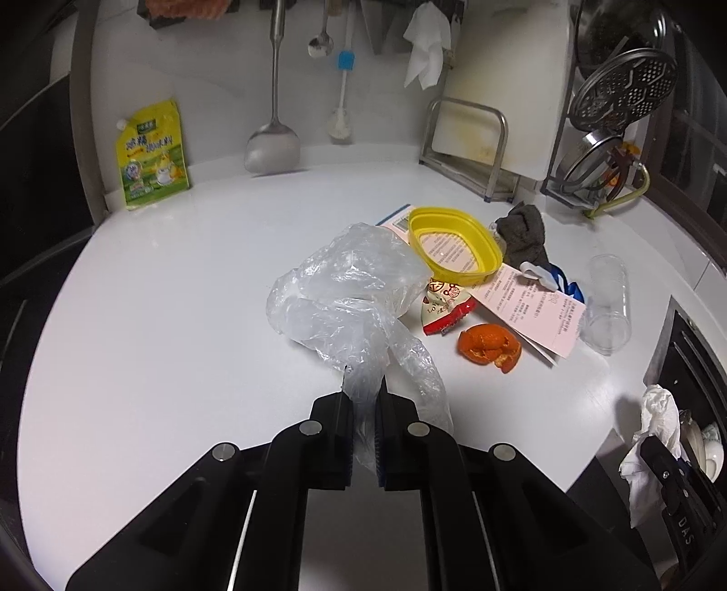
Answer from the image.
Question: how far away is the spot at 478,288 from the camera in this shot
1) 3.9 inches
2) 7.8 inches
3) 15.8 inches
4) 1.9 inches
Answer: 2

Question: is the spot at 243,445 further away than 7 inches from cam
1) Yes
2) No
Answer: 2

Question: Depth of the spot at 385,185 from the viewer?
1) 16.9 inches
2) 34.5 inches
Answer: 1

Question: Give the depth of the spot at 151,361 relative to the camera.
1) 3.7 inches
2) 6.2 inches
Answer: 2

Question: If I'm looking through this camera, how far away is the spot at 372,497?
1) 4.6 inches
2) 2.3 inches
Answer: 1

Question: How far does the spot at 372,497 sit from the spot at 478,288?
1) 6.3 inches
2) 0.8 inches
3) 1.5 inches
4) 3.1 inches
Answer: 1

